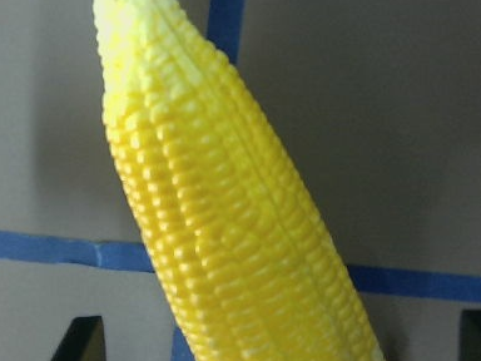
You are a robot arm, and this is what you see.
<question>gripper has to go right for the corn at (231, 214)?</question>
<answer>no</answer>
